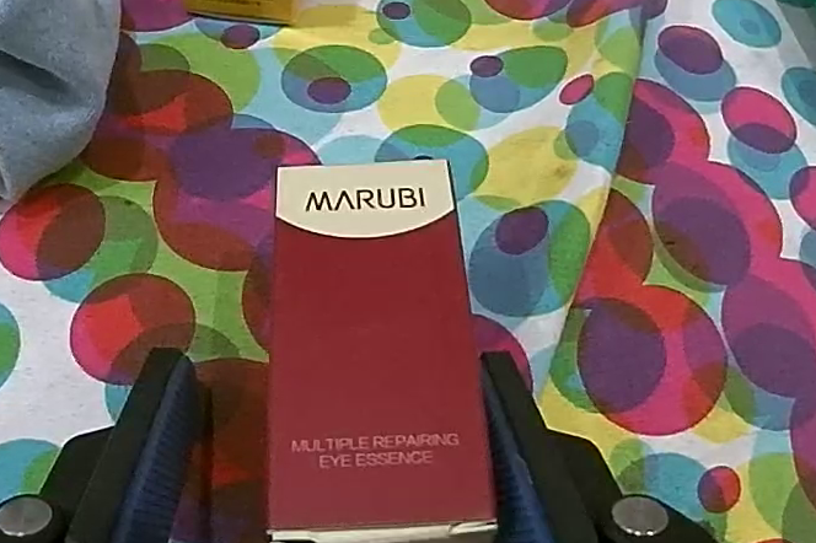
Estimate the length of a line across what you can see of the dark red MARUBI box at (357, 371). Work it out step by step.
Physical span ≈ 2.8 cm
Edges: (270, 375), (477, 367)
Span in pixels = sqrt((477 - 270)^2 + (375 - 367)^2) = 207 px
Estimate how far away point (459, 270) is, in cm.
10.8
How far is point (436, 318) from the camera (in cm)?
10.3
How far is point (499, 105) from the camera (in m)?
0.171
